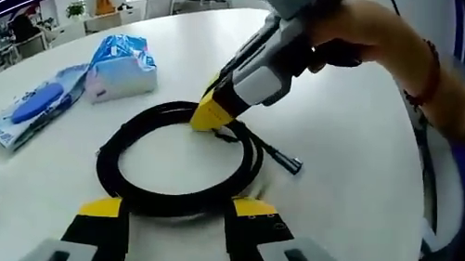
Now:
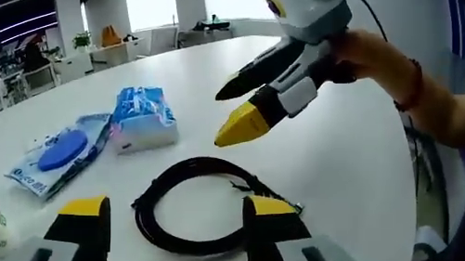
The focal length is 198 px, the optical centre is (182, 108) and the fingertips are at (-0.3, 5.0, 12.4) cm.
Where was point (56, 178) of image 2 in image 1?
[24, 128]
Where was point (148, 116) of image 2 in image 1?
[125, 58]
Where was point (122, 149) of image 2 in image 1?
[96, 96]
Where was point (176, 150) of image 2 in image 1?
[153, 99]
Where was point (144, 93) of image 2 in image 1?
[124, 39]
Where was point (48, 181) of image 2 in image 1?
[17, 131]
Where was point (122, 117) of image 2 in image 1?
[97, 60]
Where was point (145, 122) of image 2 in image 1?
[121, 66]
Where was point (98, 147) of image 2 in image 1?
[73, 96]
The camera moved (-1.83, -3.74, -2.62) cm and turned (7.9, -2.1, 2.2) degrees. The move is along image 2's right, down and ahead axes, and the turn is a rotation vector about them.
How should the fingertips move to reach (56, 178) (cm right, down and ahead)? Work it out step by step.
In image 1: (24, 128)
Lens distortion: too large to triangulate
Depth ≈ 21.9 cm
Right of the camera ≈ -17.3 cm
Down from the camera ≈ 9.7 cm
Offset = (right, down, depth) − fingertips = (-17.3, 9.7, 21.9) − (-0.3, 5.0, 12.4) = (-17.0, 4.7, 9.5) cm
If I closed now, would that point be between the fingertips? no
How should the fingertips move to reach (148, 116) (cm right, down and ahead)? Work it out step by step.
In image 1: (125, 58)
Lens distortion: too large to triangulate
Depth ≈ 27.8 cm
Right of the camera = (x − centre x) × depth ÷ focal length = (148 − 182) × 27.8 ÷ 198 = -4.8 cm
Down from the camera = (y − centre y) × depth ÷ focal length = (116 − 108) × 27.8 ÷ 198 = 1.1 cm
Offset = (right, down, depth) − fingertips = (-4.8, 1.1, 27.8) − (-0.3, 5.0, 12.4) = (-4.5, -3.9, 15.4) cm
If I closed now, would that point be between the fingertips? no
